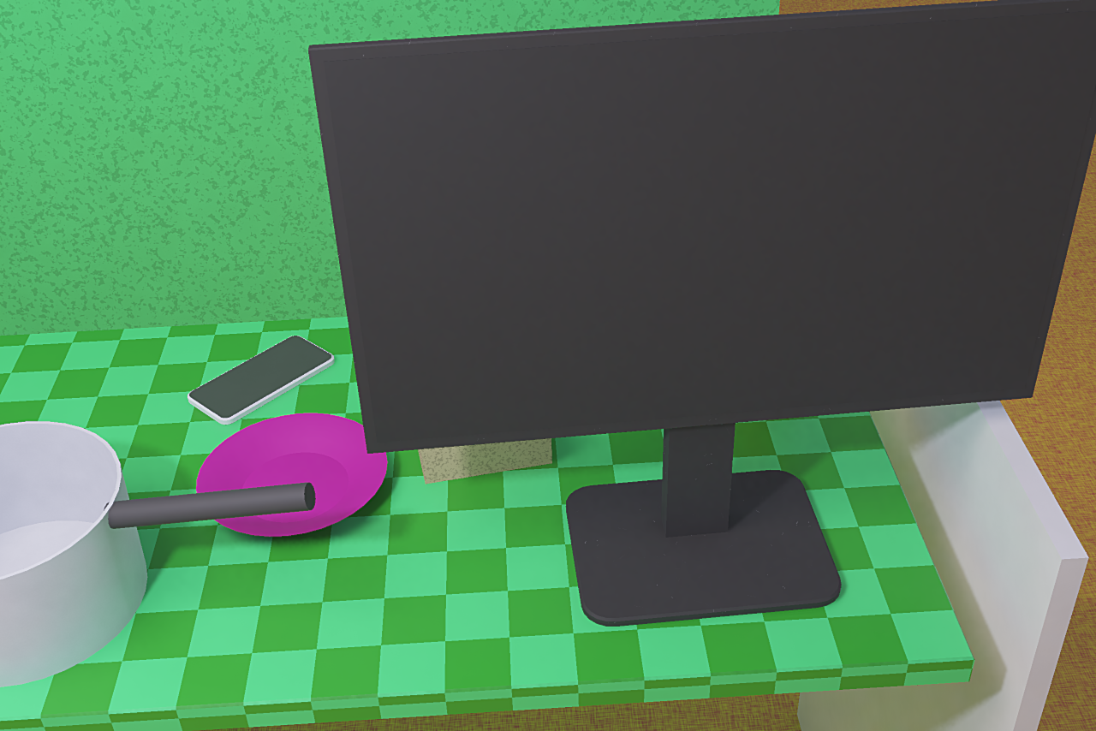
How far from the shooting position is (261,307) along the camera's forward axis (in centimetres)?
183.6

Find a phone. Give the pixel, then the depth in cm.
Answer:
(260, 379), 132.9 cm

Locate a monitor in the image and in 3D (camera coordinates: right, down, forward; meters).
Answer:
(703, 253), at (0.115, -0.082, 0.937)

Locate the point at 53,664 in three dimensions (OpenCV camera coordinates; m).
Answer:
(-0.395, 0.239, 1.016)

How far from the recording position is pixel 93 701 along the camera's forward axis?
0.999 meters

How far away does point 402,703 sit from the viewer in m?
1.002

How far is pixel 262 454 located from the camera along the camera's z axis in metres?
1.229

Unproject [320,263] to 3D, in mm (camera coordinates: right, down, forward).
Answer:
(-321, -145, 1798)

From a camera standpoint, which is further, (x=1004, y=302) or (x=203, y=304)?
(x=203, y=304)

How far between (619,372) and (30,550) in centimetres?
56.0

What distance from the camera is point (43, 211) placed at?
172.8 centimetres

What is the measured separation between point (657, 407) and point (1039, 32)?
39.0cm

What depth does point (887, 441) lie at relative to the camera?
1358 mm

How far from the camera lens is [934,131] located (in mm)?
897

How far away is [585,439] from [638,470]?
0.069 m

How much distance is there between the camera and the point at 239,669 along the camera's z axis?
1.020 metres

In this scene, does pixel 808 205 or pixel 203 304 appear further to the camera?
pixel 203 304

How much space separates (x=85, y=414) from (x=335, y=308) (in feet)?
1.907

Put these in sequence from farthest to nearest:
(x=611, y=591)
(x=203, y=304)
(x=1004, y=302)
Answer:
(x=203, y=304) > (x=611, y=591) > (x=1004, y=302)
